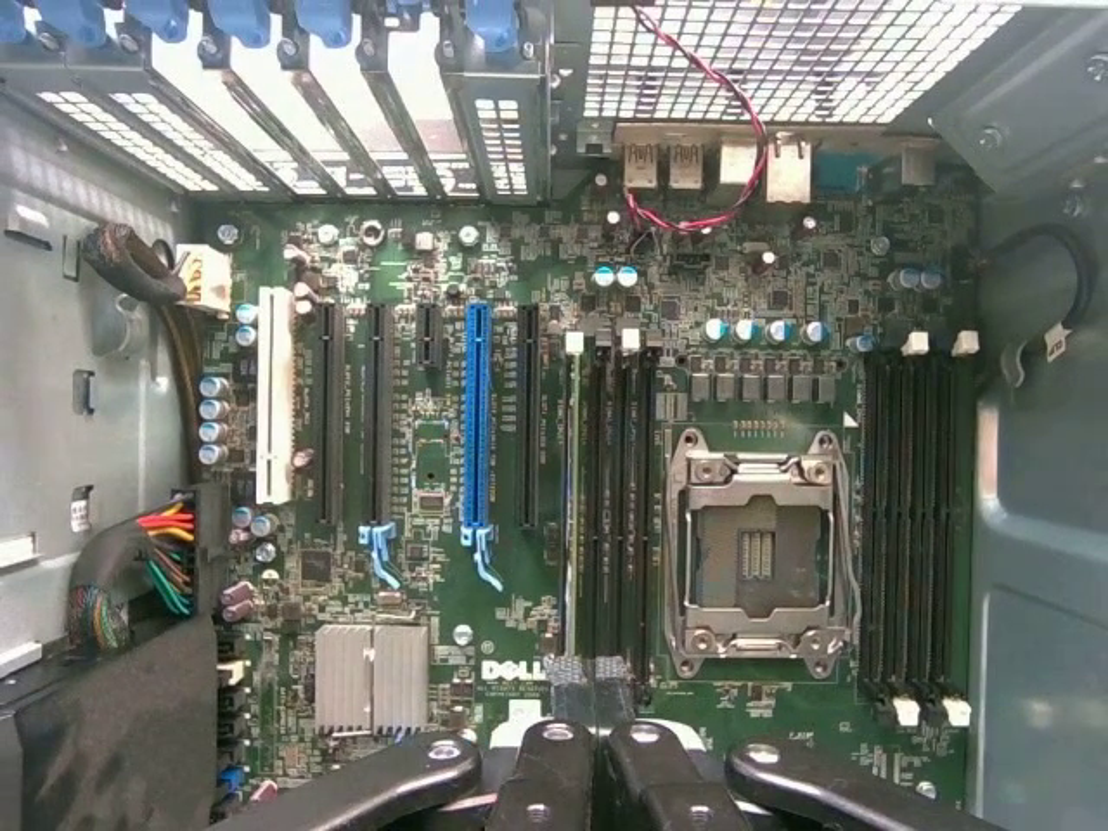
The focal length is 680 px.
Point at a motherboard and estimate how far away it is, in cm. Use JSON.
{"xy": [525, 437], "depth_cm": 27.8}
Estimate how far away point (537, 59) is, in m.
0.173
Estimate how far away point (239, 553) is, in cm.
28.1
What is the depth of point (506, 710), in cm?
28.2
